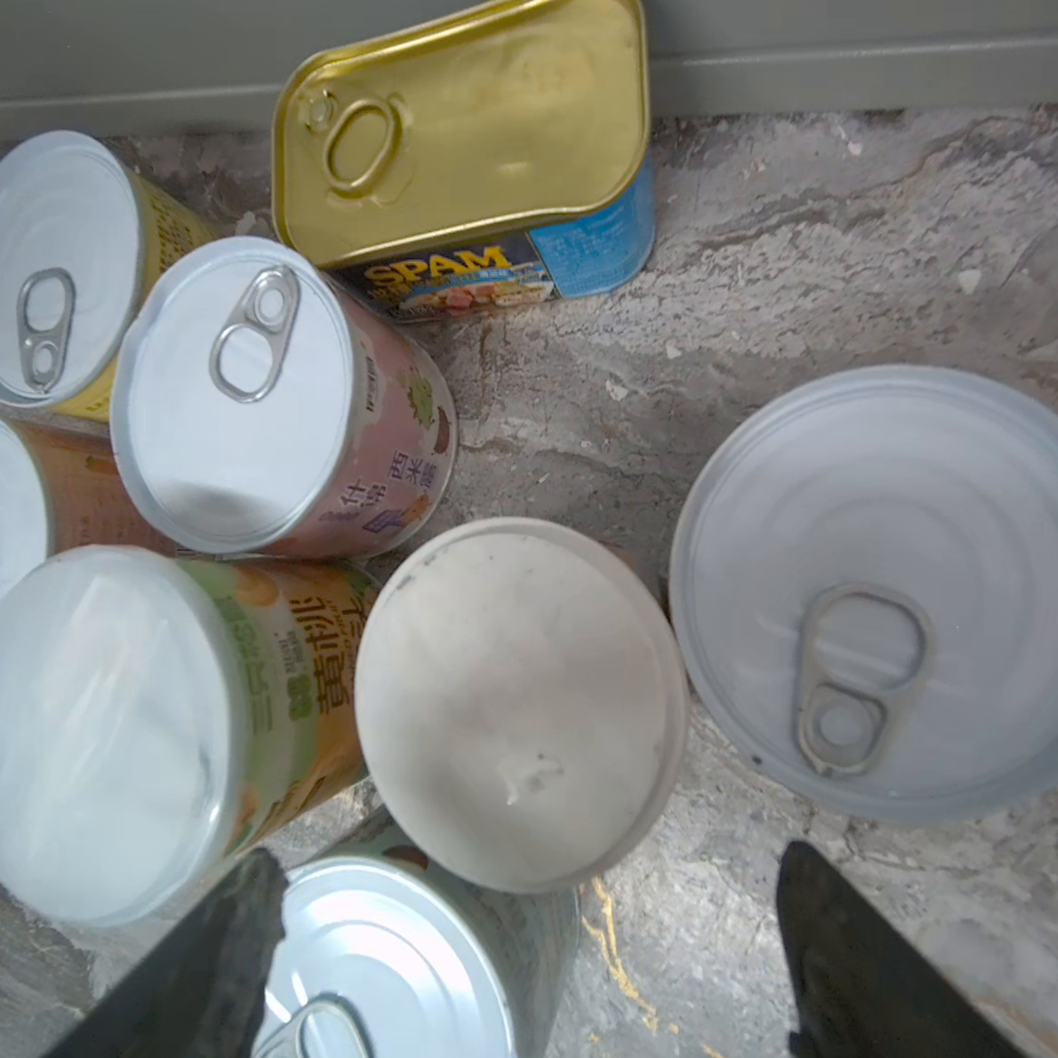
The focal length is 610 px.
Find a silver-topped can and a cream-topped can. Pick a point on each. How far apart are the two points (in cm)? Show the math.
Silver-topped can: pixel (383, 979), depth: about 13.3 cm
Cream-topped can: pixel (519, 700), depth: about 11.3 cm
Offset in the image plane: about 6.9 cm
Depth offset = 13.3 - 11.3 = 2.0 cm
Distance = sqrt(offset in the image plane^2 + depth offset^2) = sqrt(6.9^2 + 2.0^2) = 7.2 cm
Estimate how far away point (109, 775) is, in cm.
12.5
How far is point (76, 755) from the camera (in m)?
0.127
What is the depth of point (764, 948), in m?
0.166
